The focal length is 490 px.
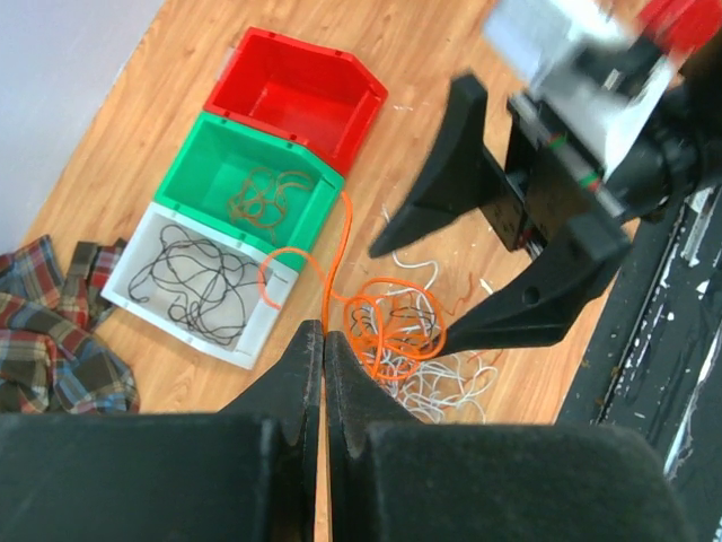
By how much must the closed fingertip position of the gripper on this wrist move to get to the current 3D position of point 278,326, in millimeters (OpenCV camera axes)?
(-86, 45, 416)

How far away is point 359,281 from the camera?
1.849 feet

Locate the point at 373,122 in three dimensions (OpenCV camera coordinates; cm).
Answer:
(1.5, -18.4, 60.9)

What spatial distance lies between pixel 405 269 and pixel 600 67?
0.400m

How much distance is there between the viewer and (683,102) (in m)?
0.233

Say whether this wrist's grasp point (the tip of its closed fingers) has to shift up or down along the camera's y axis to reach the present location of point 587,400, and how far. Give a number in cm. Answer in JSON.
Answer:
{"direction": "down", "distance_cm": 11.0}

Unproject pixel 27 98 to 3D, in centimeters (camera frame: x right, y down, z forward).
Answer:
(-41.4, -21.4, 57.2)

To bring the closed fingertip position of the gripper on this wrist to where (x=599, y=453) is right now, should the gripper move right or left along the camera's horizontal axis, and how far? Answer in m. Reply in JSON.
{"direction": "right", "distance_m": 0.028}

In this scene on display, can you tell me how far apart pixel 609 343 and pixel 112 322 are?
0.576 m

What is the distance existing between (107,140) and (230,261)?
0.273 meters

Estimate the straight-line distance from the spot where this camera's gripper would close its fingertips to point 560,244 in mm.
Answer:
117

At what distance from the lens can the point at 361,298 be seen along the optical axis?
21.74 inches

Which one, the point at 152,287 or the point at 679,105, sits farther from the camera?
the point at 152,287

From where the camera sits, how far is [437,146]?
0.266 meters

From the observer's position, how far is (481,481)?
1.28 inches

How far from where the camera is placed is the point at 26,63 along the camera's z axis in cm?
55.3

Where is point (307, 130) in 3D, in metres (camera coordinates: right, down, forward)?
(-0.069, -0.178, 0.617)

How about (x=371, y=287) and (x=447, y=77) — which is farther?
(x=447, y=77)

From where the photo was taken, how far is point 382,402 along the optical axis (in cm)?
8.8

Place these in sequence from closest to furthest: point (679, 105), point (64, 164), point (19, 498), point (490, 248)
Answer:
point (19, 498), point (679, 105), point (490, 248), point (64, 164)

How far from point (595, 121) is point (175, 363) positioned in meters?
0.517

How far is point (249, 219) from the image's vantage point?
1.952ft

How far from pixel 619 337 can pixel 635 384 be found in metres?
0.048

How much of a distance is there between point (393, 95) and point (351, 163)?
0.115 meters

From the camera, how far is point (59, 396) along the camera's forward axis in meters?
0.551

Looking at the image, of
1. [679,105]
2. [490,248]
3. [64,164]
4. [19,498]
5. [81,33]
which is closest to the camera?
[19,498]

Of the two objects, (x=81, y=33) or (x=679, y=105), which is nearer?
(x=679, y=105)
